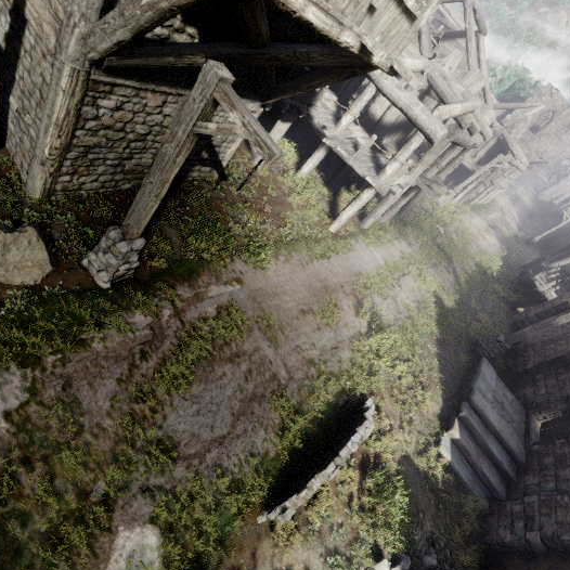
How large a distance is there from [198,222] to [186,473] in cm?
577

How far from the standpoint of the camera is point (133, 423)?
5.92 m

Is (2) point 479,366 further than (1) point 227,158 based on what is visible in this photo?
Yes

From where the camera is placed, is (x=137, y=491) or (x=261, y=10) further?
(x=137, y=491)

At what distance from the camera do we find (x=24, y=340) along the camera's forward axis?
220 inches

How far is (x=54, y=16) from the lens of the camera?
5101 millimetres

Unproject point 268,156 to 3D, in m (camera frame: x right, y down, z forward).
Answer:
(-0.22, -1.64, 4.35)

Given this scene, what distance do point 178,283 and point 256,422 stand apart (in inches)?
137

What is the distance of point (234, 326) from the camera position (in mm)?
8045

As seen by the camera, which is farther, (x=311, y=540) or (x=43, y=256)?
(x=311, y=540)

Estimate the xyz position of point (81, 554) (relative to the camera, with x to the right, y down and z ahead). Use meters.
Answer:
(-2.81, 3.70, 4.75)

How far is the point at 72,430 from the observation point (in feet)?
17.5

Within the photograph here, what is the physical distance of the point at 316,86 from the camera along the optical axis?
8022 mm

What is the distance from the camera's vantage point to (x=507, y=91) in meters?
49.7

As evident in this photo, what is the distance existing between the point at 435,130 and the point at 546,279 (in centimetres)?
1927

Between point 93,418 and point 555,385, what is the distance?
52.1 feet

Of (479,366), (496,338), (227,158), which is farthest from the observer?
(496,338)

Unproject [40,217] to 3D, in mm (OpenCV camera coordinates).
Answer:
(-5075, -1407, 6826)

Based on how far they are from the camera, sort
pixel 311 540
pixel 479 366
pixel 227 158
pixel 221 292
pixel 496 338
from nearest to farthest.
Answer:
pixel 311 540
pixel 221 292
pixel 227 158
pixel 479 366
pixel 496 338

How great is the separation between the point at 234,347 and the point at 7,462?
169 inches

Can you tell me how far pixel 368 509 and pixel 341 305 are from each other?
17.3 ft

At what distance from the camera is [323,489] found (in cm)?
745

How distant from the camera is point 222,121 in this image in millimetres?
8785
